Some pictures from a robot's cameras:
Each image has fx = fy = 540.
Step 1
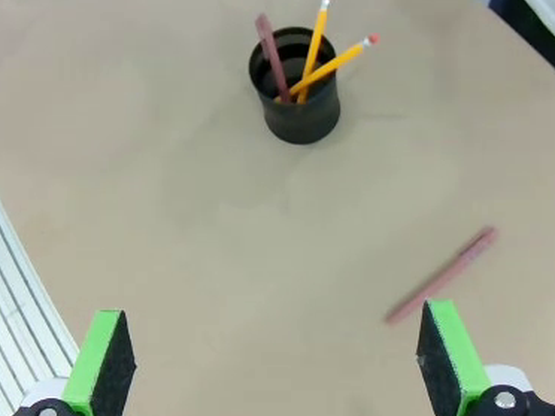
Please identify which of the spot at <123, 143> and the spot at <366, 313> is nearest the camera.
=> spot at <366, 313>
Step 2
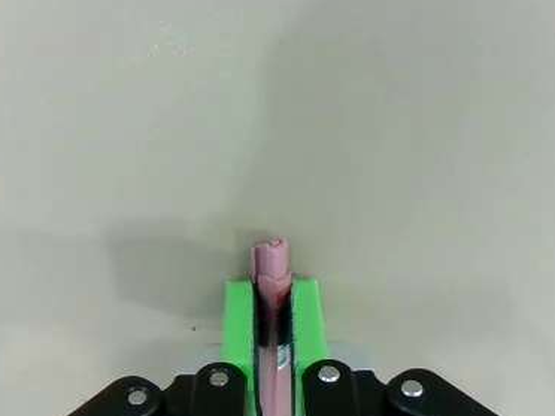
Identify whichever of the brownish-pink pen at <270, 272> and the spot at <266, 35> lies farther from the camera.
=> brownish-pink pen at <270, 272>
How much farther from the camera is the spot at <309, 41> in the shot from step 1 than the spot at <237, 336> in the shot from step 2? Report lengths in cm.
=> 37.9
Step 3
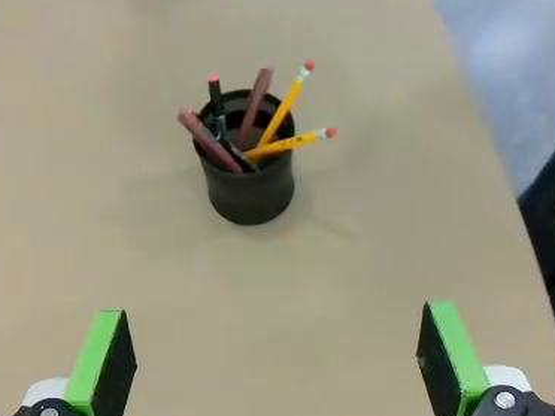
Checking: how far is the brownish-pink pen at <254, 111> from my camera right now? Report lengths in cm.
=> 44.5
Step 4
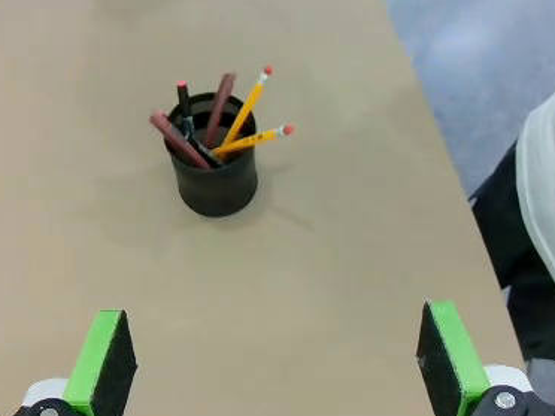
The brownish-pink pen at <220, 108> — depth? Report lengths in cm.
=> 47.2
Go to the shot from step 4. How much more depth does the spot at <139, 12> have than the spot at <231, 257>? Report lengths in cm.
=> 13.7
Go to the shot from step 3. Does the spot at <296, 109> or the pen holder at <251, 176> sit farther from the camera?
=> spot at <296, 109>
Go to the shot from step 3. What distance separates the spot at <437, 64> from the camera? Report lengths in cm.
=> 57.2
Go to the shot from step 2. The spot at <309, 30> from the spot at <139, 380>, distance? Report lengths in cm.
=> 8.8
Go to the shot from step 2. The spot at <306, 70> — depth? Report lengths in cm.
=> 12.9
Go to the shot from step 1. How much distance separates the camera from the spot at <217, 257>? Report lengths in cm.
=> 54.9
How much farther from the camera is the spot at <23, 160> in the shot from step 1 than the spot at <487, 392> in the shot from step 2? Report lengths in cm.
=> 42.5
